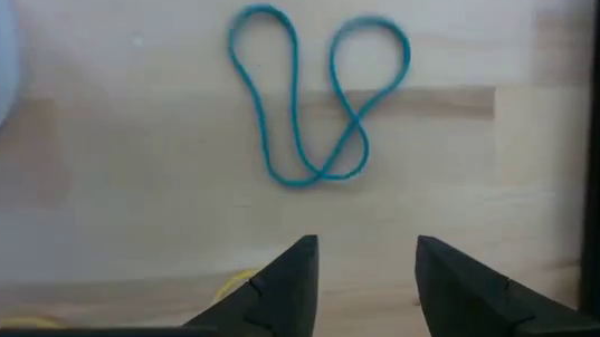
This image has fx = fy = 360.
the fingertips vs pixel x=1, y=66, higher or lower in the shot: lower
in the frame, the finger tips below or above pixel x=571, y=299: above
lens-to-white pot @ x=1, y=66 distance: 135 mm
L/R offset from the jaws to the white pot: 137 mm to the left
